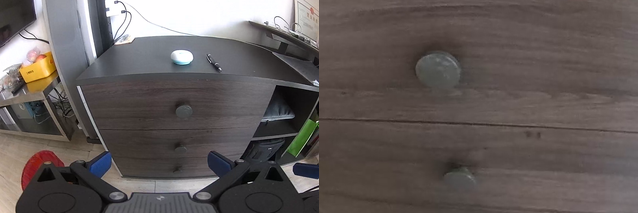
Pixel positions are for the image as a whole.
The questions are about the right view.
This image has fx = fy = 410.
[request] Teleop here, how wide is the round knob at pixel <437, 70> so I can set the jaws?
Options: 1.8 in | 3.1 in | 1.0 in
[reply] 1.8 in
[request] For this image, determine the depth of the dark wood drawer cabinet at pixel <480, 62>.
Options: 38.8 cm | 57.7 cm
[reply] 38.8 cm
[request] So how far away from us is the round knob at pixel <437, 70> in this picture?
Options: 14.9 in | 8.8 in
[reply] 14.9 in
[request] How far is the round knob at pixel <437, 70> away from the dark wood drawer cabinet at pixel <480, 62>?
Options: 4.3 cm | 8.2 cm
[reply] 4.3 cm
